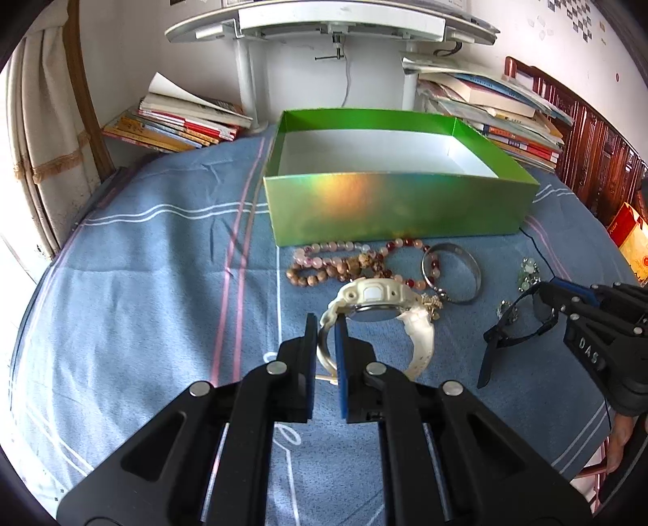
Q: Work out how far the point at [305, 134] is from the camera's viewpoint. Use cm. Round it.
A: 33 cm
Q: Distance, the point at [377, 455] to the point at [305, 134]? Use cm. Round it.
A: 38 cm
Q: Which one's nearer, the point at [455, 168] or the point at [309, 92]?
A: the point at [455, 168]
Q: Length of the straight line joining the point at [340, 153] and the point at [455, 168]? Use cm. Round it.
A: 18 cm
